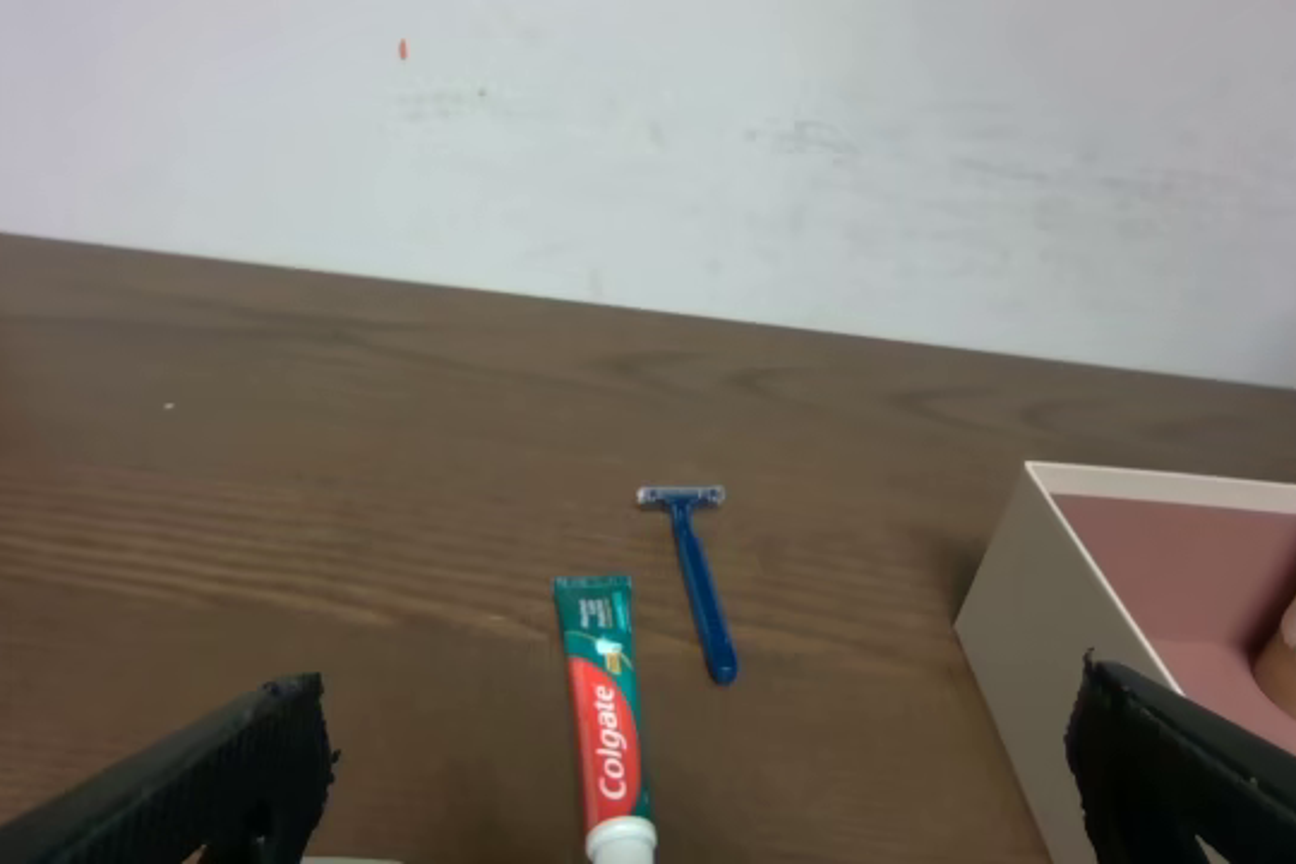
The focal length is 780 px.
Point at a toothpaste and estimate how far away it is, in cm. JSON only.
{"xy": [591, 598], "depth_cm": 32.5}
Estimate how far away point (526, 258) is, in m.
0.60
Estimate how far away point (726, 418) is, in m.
0.49
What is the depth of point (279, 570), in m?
0.34
